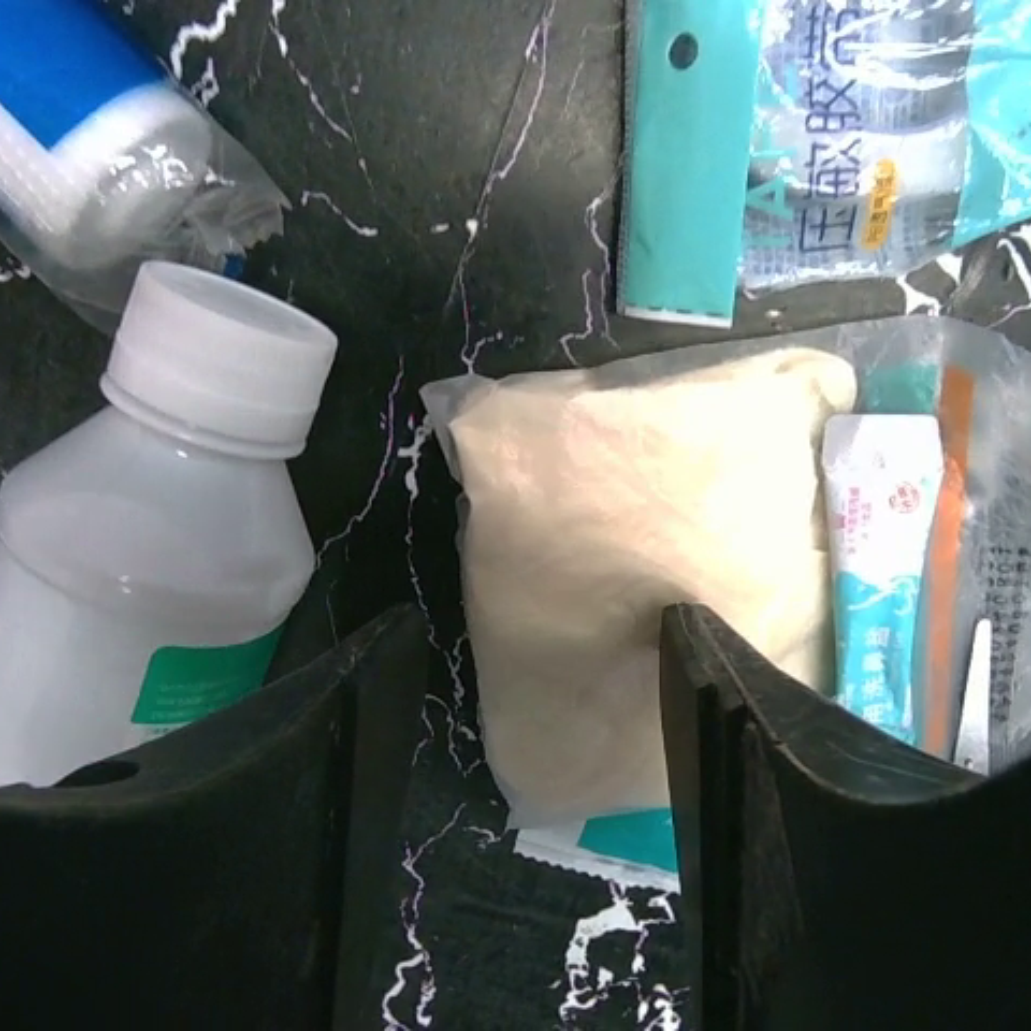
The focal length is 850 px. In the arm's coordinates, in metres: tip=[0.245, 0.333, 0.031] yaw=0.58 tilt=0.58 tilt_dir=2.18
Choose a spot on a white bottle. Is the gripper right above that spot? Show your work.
White bottle: at (153, 553)
Going straight down, the gripper lands at: (542, 618)
Gap right in the picture ≈ -0.053 m
Gap up in the picture ≈ 0.021 m
Picture right, in the arm's axes = (cos(yaw), sin(yaw)) = (cos(0.58), sin(0.58)) = (0.836, 0.548)
Picture up, in the arm's axes = (-sin(yaw), cos(yaw)) = (-0.548, 0.836)
Move = gap right × picture right + gap up × picture up = -0.053 × (0.836, 0.548) + 0.021 × (-0.548, 0.836) = (-0.056, -0.011) m
Target = tip + move = (0.245, 0.333) + (-0.056, -0.011) = (0.189, 0.322) m
Distance to move = √((-0.056)² + (-0.011)²) = 0.057 m
Lined up (within 0.02 m)? 0.057 ≥ 0.02, so no
